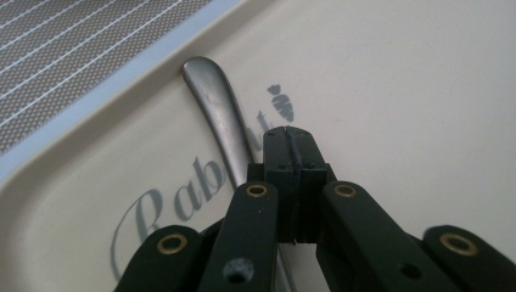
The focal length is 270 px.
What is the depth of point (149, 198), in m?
0.106
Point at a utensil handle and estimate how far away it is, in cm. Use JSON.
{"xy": [214, 104], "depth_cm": 10.3}
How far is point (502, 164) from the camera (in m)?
0.120
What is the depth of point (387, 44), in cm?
14.0
